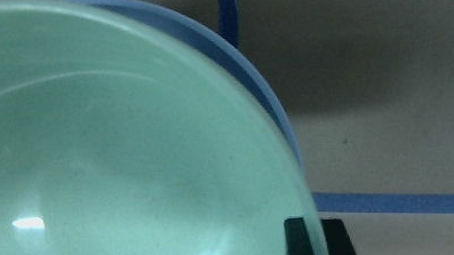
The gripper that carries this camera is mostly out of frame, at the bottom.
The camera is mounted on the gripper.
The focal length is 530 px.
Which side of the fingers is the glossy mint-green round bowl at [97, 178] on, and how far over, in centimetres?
8.1 cm to the left

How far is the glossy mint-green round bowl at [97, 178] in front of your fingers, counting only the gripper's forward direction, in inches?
1.7 in

